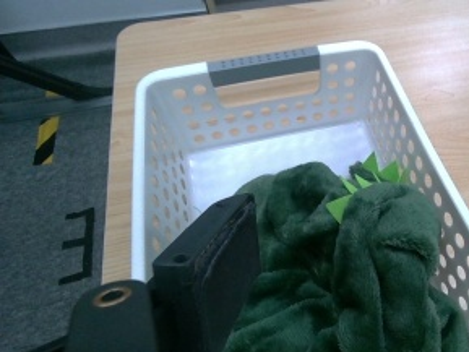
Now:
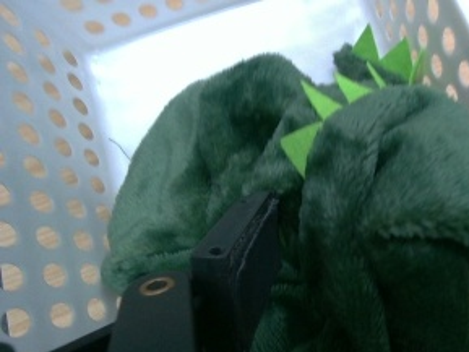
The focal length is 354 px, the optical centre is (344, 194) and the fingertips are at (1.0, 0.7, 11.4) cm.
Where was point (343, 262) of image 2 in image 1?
[360, 260]
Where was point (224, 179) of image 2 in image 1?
[285, 228]
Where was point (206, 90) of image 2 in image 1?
[278, 178]
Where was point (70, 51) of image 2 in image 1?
[181, 151]
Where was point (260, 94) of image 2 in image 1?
[312, 182]
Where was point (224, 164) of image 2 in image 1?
[284, 220]
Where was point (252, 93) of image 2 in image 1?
[307, 181]
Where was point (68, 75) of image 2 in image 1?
[180, 165]
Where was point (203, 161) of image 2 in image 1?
[268, 219]
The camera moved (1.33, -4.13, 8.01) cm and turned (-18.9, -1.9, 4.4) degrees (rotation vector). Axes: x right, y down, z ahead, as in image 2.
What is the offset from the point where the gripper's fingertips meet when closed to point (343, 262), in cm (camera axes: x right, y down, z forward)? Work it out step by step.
Same point in image 1: (360, 260)
Lens distortion: small
Corrected for the turn = (360, 260) rotated by (18.9, 1.9, -4.4) degrees = (372, 140)
Disparity in y = 140 - 262 = -122 px
Pixels from centre = 140 - 194 = -54 px
Depth = (focal length * move down - pixels from centre * move ahead) / disparity = (354 * (-4.13) - (-54) * 8.01) / (-122) = (-1462.02 - (-432.54)) / (-122) = -1029.48 / (-122) = 8.4 cm
Right of the camera = (x - centre x) * depth / focal length = (343 - 344) * 8.4 / 354 = 0.0 cm
Down from the camera = (y - centre y) * depth / focal length = (262 - 194) * 8.4 / 354 = 1.6 cm
Offset = (right, down, depth) - fingertips = (0.0, 1.6, 8.4) - (1.0, 0.7, 11.4) = (-1.0, 0.9, -3.0) cm
Would the fingertips close on that exact spot? maybe
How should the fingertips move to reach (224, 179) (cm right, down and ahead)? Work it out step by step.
Same point in image 1: (285, 228)
Lens distortion: small
Corrected for the turn = (285, 228) rotated by (18.9, 1.9, -4.4) degrees = (294, 114)
Disparity in x = 294 - 224 = 70 px
Pixels from centre = 294 - 344 = -50 px
Depth = (focal length * move right - pixels from centre * move ahead) / disparity = (354 * 1.33 - (-50) * 8.01) / 70 = (470.82 - (-400.5)) / 70 = 871.32 / 70 = 12.4 cm
Right of the camera = (x - centre x) * depth / focal length = (224 - 344) * 12.4 / 354 = -4.2 cm
Down from the camera = (y - centre y) * depth / focal length = (179 - 194) * 12.4 / 354 = -0.5 cm
Offset = (right, down, depth) - fingertips = (-4.2, -0.5, 12.4) - (1.0, 0.7, 11.4) = (-5.2, -1.2, 1.0) cm
Would the fingertips close on that exact spot? no
